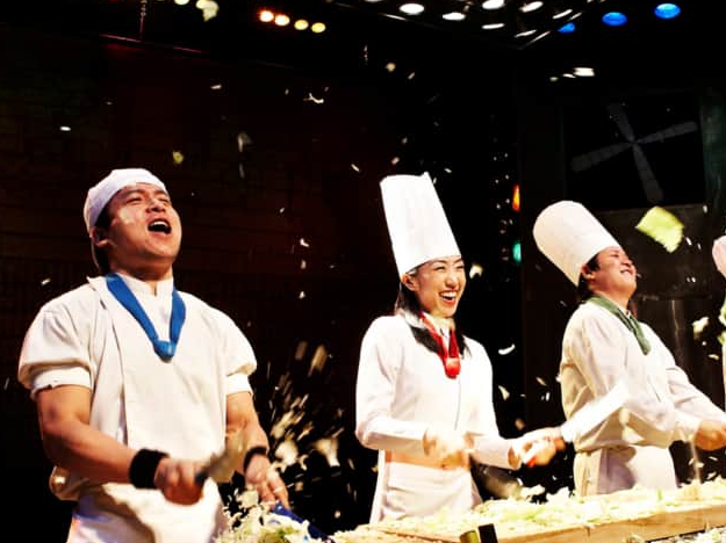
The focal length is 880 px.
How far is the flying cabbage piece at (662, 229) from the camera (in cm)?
540.6
